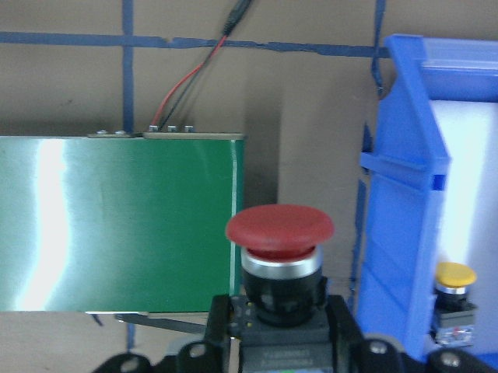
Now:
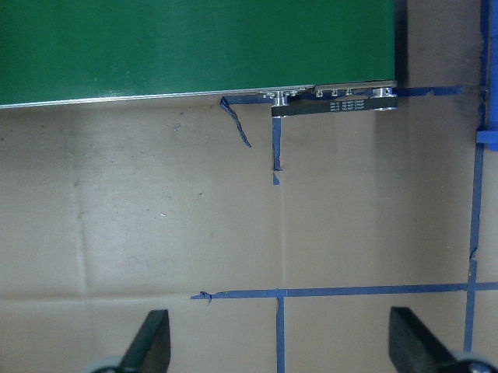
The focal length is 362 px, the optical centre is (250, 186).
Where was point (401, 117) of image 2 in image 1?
hidden
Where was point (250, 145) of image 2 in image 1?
[102, 324]
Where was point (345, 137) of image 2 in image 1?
hidden
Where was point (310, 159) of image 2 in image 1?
[168, 341]
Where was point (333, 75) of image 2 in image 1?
[168, 303]
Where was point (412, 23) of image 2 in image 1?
hidden
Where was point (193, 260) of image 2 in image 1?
out of view
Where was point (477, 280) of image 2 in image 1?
out of view
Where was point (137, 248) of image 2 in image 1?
out of view
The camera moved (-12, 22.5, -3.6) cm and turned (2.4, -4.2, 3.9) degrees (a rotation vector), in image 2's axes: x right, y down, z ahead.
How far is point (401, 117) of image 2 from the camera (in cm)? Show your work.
In image 1: hidden, so can't triangulate
Depth by eye ≈ 42.4 cm
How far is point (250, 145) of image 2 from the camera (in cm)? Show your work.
In image 1: (102, 324)
Lens distortion: small
Without the rotation = (102, 324) rotated by (-2.4, 4.2, -3.9) degrees = (140, 347)
Parallax in y = 347 - 145 = 202 px
Pixels from centre = 347 - 186 = 161 px
Depth = (focal length * move down - pixels from centre * move ahead) / parallax = (362 * 22.5 - 161 * (-3.6)) / 202 = (8145 - (-579.6)) / 202 = 8724.6 / 202 = 43.2 cm
